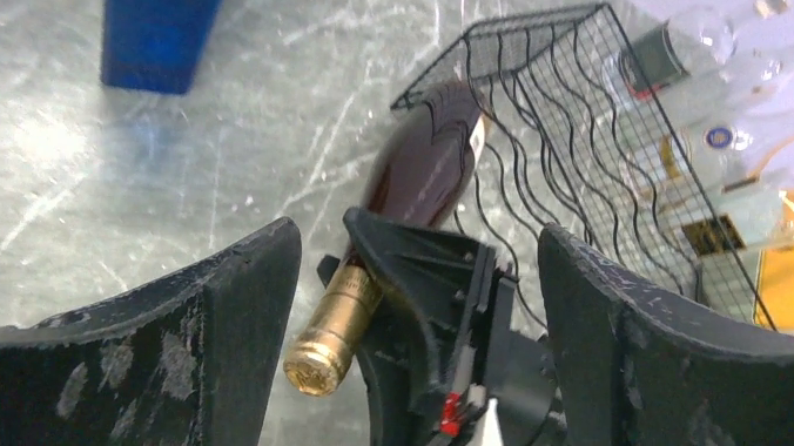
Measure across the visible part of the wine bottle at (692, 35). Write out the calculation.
True span ≈ 8.3 cm
Endpoints: (681, 12), (710, 71)
Span in the image = sqrt((710 - 681)^2 + (71 - 12)^2) = 66 px
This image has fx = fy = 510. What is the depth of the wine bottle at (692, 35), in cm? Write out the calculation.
Depth = focal length * true span / span in the image = 510 * 8.3 / 66 = 64.1 cm
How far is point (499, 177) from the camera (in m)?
0.553
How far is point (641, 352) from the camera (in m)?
0.073
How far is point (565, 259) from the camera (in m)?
0.115
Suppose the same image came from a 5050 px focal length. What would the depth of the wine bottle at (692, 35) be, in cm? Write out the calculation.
Depth = focal length * true span / span in the image = 5050 * 8.3 / 66 = 635.1 cm
